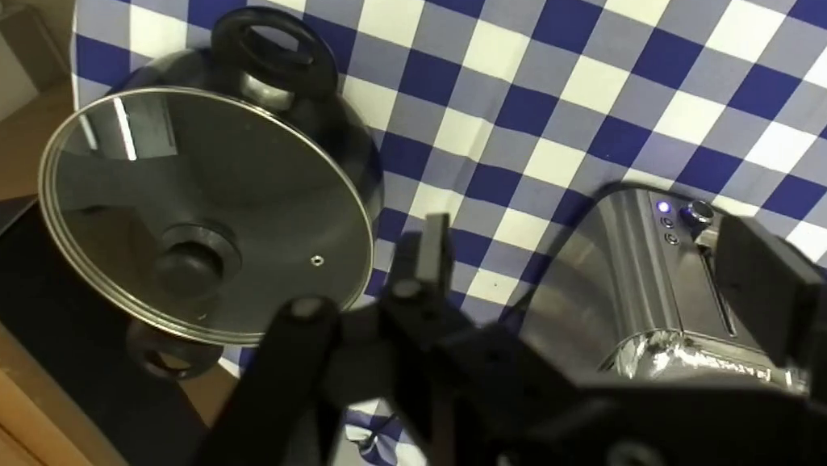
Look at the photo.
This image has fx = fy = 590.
Question: gripper aperture needed for the round knob at [186, 266], in centimeters? Just the number.
Answer: 4.9

Question: Depth of the round knob at [186, 266] from the viewer, in centimeters? Just the number.
Answer: 42.1

